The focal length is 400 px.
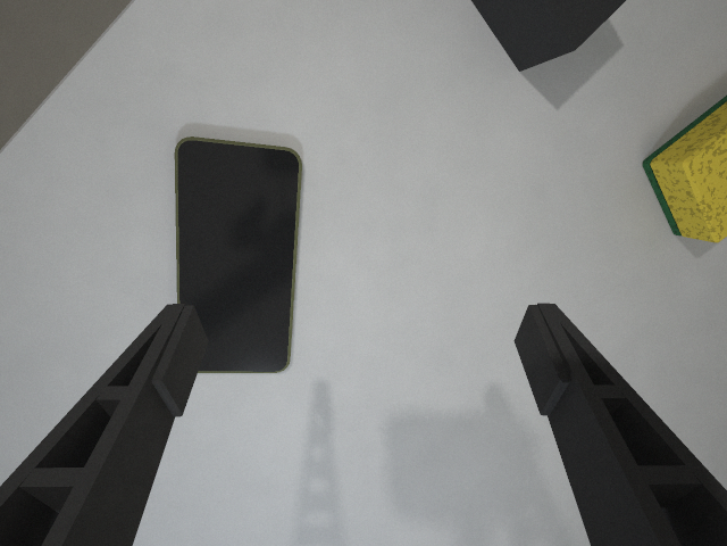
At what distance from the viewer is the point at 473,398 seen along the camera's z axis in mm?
317

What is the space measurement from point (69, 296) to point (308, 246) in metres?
0.148

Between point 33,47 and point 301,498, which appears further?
point 33,47

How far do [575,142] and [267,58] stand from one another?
0.682ft

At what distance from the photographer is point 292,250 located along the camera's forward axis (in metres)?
0.252

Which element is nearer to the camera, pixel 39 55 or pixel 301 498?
pixel 301 498

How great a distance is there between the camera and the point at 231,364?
0.265 m

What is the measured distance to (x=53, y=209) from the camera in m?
0.230

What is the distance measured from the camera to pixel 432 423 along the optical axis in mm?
317

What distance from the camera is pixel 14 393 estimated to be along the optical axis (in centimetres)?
25.4

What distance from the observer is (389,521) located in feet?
1.102

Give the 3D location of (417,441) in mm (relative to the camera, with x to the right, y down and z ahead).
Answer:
(43, 134, 319)

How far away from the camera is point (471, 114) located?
257 millimetres

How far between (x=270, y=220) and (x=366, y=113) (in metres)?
0.088

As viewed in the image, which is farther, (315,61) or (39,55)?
(39,55)

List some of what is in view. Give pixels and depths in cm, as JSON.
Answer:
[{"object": "phone", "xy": [239, 249], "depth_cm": 24.6}]

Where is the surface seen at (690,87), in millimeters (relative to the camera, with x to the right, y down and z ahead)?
(227, -129, 278)

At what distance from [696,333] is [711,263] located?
6.2cm
